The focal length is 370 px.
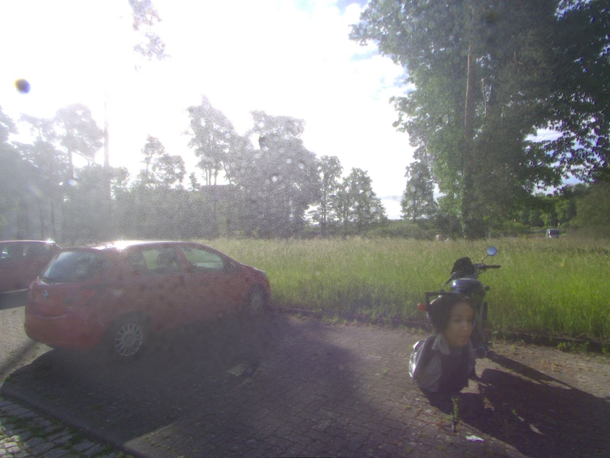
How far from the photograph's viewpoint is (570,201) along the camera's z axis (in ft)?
81.9

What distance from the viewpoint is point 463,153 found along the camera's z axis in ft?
88.9

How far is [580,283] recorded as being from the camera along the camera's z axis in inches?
238

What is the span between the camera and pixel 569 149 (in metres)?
23.8

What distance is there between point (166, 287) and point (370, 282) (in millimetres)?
3868

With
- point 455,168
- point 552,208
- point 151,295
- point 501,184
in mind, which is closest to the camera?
point 151,295

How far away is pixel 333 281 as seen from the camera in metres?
7.63

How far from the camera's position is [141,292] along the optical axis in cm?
481

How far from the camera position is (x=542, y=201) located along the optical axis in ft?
74.3

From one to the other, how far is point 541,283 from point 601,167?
73.3 feet

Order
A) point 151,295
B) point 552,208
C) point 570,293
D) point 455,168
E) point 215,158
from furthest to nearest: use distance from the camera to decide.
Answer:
point 215,158, point 455,168, point 552,208, point 570,293, point 151,295

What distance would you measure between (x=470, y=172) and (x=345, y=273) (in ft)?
58.3

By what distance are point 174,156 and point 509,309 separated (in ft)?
259

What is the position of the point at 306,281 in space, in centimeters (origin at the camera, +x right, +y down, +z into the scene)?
(3, 109, 811)

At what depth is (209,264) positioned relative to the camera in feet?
21.2

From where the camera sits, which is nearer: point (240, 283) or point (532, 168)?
point (240, 283)

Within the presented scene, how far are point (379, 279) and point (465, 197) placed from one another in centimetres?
1823

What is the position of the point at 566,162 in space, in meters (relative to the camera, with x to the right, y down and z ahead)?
(16.88, -4.15, 24.25)

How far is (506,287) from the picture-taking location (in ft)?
19.4

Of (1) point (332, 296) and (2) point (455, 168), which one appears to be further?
(2) point (455, 168)

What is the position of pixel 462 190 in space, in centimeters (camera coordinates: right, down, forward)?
(975, -230, 2322)

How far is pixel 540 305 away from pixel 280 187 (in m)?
62.6

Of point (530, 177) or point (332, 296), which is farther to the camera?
point (530, 177)
